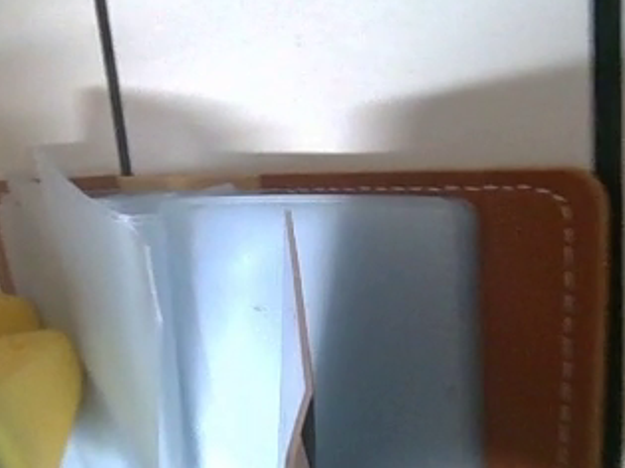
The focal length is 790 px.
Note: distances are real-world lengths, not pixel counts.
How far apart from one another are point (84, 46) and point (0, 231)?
6.3 cm

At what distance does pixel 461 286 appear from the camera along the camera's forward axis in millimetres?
110

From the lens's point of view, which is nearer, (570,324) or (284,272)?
(570,324)

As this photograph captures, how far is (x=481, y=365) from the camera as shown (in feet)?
0.366

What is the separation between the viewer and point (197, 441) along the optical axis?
15.3 centimetres

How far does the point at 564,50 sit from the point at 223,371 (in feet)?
0.265

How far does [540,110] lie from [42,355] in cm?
11.3

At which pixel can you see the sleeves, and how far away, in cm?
(175, 377), 15.3 cm

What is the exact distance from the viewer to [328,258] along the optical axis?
124 millimetres

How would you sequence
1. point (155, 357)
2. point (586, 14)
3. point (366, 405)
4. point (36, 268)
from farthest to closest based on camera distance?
point (36, 268), point (155, 357), point (366, 405), point (586, 14)

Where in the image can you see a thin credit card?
[298, 437]

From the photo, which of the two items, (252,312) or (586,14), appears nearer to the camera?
(586,14)

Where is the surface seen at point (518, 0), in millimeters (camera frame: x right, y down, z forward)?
(26, -29, 103)

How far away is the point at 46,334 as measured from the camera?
17.2cm

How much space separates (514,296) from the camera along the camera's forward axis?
0.107m

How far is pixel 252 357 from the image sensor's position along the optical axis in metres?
0.139

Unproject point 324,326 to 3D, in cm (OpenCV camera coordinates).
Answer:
(0.2, 1.5, 12.6)

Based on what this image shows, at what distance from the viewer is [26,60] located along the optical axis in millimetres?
181

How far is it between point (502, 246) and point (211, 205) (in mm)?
55
